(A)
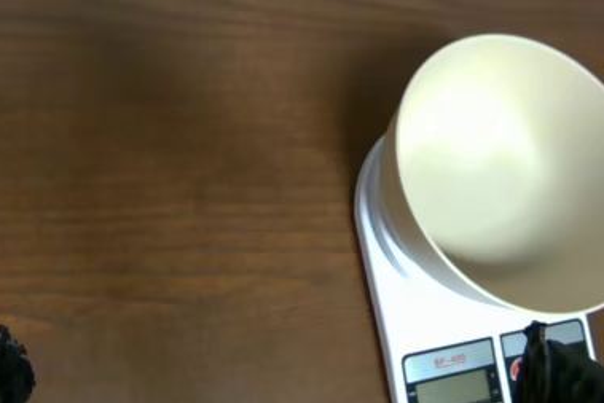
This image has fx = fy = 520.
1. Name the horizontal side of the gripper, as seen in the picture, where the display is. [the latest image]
right
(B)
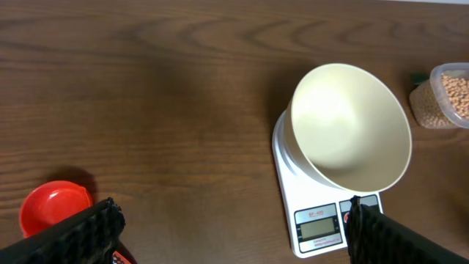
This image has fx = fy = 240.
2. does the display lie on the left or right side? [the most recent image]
right
